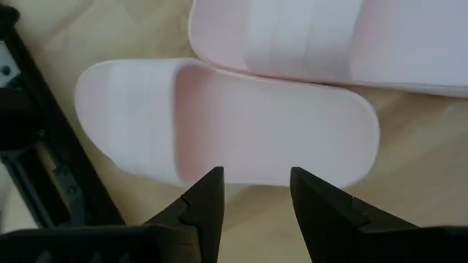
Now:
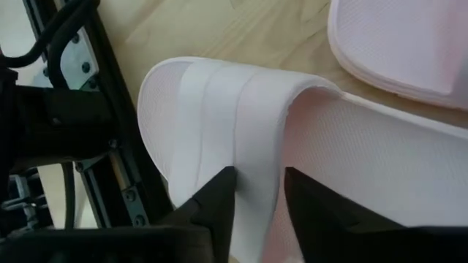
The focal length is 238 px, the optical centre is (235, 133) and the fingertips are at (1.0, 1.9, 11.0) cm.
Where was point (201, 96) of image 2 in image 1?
[122, 85]
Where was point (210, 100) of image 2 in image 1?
[129, 86]
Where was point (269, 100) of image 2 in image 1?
[163, 76]
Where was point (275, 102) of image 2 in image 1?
[167, 77]
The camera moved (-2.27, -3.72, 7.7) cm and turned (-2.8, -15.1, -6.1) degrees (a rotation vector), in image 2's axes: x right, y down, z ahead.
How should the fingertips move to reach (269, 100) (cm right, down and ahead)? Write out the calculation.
In image 1: (163, 76)
Lens distortion: small
Corrected for the turn = (163, 76) rotated by (2.8, 15.1, 6.1) degrees = (234, 62)
Parallax in y = 62 - 100 = -38 px
Pixels from centre = 62 - 133 = -71 px
Depth = (focal length × move down - pixels from centre × move ahead) / parallax = (238 × (-3.72) - (-71) × 7.7) / (-38) = (-885.36 - (-546.7)) / (-38) = -338.66 / (-38) = 8.9 cm
Right of the camera = (x - centre x) × depth / focal length = (269 - 235) × 8.9 / 238 = 1.3 cm
Down from the camera = (y - centre y) × depth / focal length = (100 - 133) × 8.9 / 238 = -1.2 cm
From the fingertips = (right, down, depth) - fingertips = (1.3, -1.2, 8.9) - (1.0, 1.9, 11.0) = (0.3, -3.1, -2.1) cm
Between the fingers? no
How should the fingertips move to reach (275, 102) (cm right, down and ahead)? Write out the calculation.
In image 1: (167, 77)
Lens distortion: small
Corrected for the turn = (167, 77) rotated by (2.8, 15.1, 6.1) degrees = (238, 63)
Parallax in y = 63 - 102 = -39 px
Pixels from centre = 63 - 133 = -70 px
Depth = (focal length × move down - pixels from centre × move ahead) / parallax = (238 × (-3.72) - (-70) × 7.7) / (-39) = (-885.36 - (-539)) / (-39) = -346.36 / (-39) = 8.9 cm
Right of the camera = (x - centre x) × depth / focal length = (275 - 235) × 8.9 / 238 = 1.5 cm
Down from the camera = (y - centre y) × depth / focal length = (102 - 133) × 8.9 / 238 = -1.2 cm
From the fingertips = (right, down, depth) - fingertips = (1.5, -1.2, 8.9) - (1.0, 1.9, 11.0) = (0.5, -3.1, -2.1) cm
Between the fingers? no
